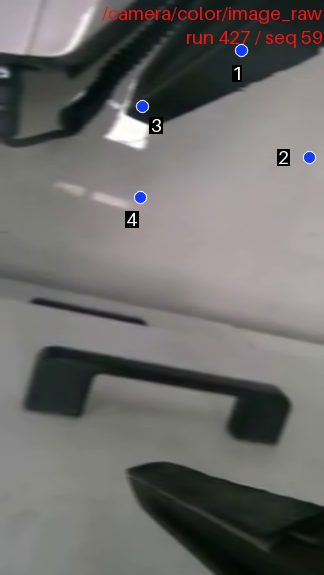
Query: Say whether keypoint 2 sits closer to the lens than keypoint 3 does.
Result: No
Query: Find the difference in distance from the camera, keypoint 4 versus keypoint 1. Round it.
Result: Roughly 22 in
